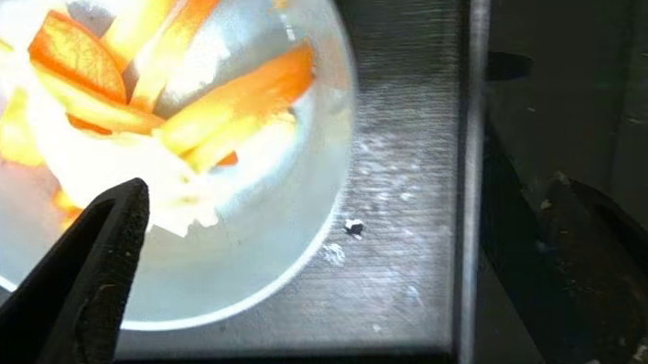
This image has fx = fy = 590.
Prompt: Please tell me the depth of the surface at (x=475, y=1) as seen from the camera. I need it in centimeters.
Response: 17.1 cm

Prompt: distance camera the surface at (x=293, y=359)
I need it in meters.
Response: 0.217 m

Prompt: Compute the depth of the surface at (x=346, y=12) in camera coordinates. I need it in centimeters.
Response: 17.4 cm

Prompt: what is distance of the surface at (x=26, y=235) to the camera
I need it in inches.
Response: 6.6 in

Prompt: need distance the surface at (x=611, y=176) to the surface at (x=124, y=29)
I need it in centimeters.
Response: 15.9 cm

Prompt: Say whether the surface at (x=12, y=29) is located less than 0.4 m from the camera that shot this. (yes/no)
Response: yes

